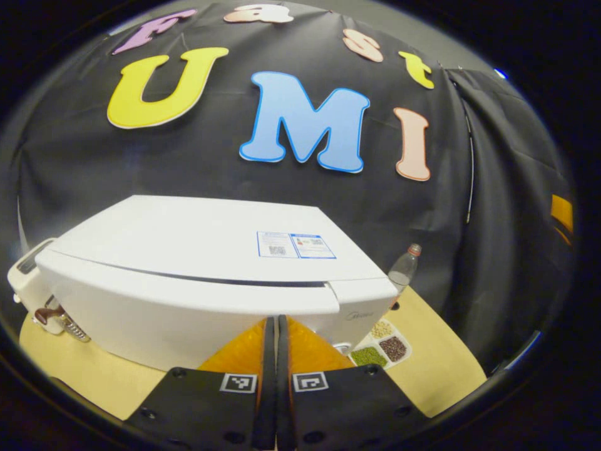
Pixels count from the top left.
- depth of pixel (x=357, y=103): 0.489m.
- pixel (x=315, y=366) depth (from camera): 0.077m.
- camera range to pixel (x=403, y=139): 0.563m.
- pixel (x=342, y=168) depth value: 0.553m.
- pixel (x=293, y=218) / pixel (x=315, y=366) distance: 0.277m.
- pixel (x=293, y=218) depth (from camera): 0.337m.
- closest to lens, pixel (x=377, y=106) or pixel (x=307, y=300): Pixel (x=307, y=300).
